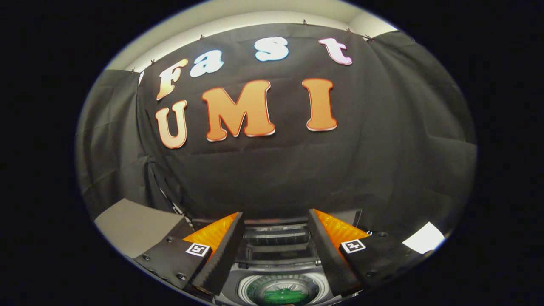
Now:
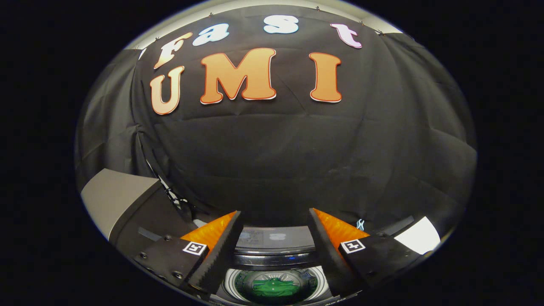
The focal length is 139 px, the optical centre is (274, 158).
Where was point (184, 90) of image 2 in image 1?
[189, 126]
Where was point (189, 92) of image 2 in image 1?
[195, 129]
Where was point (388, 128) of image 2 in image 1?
[386, 144]
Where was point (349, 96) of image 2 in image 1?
[344, 120]
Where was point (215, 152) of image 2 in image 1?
[225, 183]
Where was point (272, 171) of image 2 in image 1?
[279, 198]
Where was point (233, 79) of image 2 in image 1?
[234, 116]
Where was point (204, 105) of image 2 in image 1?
[211, 141]
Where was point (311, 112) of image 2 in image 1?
[310, 142]
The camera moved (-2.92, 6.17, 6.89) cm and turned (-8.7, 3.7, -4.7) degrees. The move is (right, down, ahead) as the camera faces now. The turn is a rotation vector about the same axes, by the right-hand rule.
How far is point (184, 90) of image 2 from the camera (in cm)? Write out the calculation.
Same point in image 1: (189, 126)
Lens distortion: too large to triangulate
Depth ≈ 56.2 cm
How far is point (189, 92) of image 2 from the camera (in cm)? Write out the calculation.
Same point in image 1: (195, 129)
Lens distortion: too large to triangulate
Depth ≈ 57.2 cm
